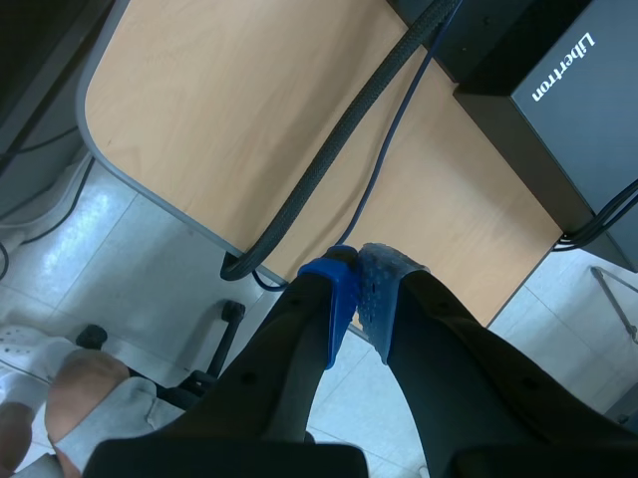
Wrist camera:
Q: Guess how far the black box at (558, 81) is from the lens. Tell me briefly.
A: 11.4 inches.
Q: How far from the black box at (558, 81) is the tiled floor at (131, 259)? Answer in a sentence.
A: It's about 43.4 inches.
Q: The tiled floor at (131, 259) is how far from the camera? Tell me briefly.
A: Estimated at 43.7 inches.
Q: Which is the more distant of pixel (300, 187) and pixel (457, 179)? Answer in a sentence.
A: Pixel (457, 179) lies farther out.
